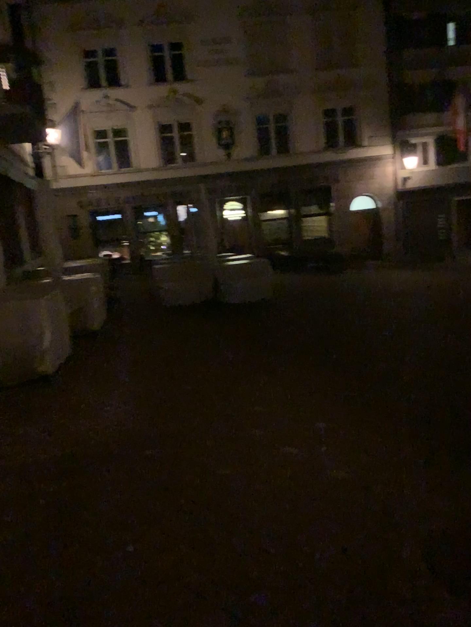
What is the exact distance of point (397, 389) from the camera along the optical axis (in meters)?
4.86

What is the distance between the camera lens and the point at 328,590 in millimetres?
2270

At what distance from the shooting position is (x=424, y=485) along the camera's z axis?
10.4 feet

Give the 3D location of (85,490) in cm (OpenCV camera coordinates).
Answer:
(-91, 112, 319)

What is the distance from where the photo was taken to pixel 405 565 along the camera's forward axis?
2.42 m

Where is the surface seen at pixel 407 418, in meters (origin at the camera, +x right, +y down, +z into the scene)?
(1.39, 0.91, 4.20)

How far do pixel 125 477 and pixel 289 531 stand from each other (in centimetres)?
116

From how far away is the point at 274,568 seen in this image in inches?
95.5

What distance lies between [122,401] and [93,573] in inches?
95.0

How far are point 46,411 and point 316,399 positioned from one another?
2391 millimetres

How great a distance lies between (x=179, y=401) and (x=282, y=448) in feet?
4.41

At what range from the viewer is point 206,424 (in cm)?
423

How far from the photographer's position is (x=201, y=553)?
2.55m

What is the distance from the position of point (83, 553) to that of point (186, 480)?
2.78 feet

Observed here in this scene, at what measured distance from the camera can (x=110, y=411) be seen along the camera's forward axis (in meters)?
4.53

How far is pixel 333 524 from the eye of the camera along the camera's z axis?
2773 mm

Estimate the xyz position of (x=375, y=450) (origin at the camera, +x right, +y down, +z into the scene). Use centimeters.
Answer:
(99, 101, 366)
